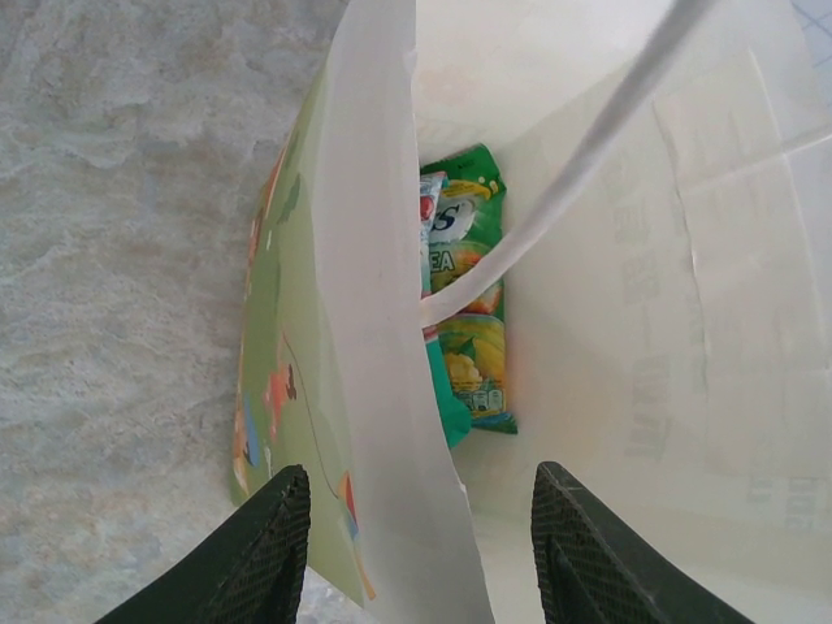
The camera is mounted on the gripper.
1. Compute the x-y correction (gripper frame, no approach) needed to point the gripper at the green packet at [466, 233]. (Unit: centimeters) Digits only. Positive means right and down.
[+2.7, +2.0]
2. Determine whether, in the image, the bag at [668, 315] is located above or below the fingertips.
above
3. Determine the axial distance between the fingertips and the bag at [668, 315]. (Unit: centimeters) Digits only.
12.1
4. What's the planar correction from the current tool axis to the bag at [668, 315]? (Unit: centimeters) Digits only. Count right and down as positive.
[+10.6, +2.6]
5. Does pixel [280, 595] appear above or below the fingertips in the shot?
below
